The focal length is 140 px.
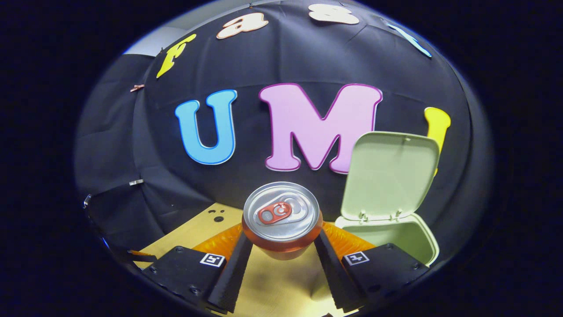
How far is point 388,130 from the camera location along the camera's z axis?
1.008 feet

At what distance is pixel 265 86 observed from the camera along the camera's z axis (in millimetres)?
357

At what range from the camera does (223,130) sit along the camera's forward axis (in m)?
0.45

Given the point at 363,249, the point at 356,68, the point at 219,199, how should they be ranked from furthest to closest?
1. the point at 219,199
2. the point at 356,68
3. the point at 363,249

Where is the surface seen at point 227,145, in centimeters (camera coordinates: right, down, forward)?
(-19.2, -7.0, 47.1)

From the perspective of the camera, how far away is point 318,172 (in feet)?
1.41

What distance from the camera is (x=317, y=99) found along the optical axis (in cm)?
33.4

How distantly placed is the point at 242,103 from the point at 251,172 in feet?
0.90

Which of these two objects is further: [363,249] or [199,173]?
[199,173]

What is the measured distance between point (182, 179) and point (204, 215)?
0.866 ft

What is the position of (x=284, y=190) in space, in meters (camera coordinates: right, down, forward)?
(0.002, 0.021, 0.095)

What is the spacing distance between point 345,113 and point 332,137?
3.32 inches

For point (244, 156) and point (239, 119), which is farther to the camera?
point (244, 156)

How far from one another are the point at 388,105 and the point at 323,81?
197 millimetres

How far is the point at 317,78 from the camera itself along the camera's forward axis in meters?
0.31

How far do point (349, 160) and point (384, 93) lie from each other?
0.823 ft

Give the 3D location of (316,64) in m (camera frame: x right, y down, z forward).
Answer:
(0.096, -0.307, 0.291)

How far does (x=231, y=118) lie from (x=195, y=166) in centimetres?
33.0

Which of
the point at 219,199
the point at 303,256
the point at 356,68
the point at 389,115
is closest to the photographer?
the point at 356,68

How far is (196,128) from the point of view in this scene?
0.46m

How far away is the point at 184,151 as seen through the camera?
540 mm

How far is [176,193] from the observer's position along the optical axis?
0.68 meters
